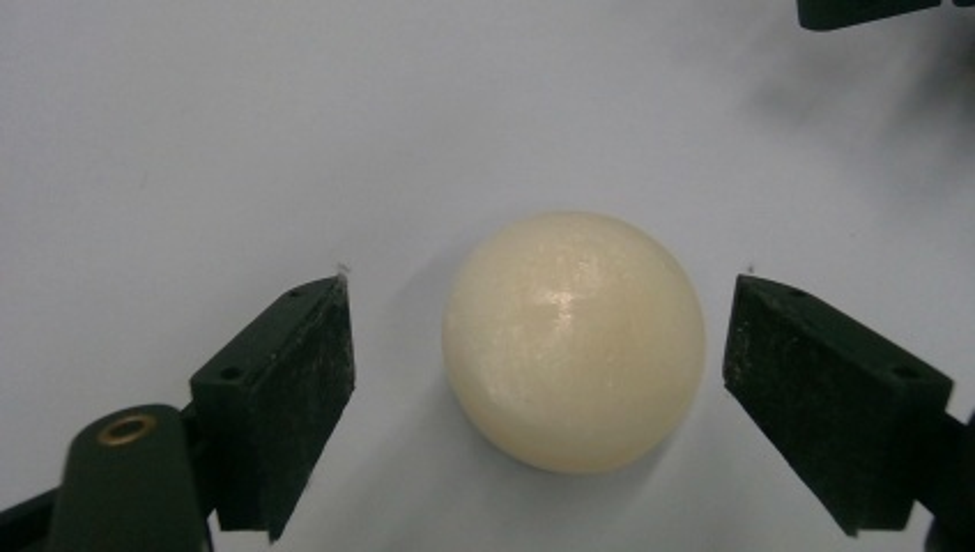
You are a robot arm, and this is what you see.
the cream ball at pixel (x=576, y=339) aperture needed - 2.5 inches.
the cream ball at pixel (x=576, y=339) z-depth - 4.6 inches.
